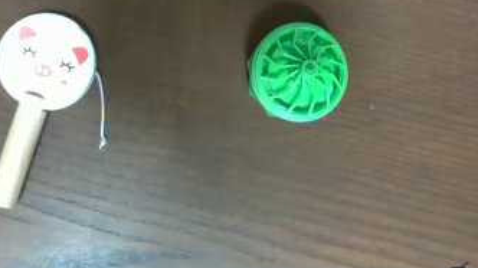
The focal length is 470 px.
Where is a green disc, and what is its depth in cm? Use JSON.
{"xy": [297, 64], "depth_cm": 23.9}
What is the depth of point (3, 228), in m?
0.249
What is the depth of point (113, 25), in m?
0.255
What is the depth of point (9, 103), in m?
0.248
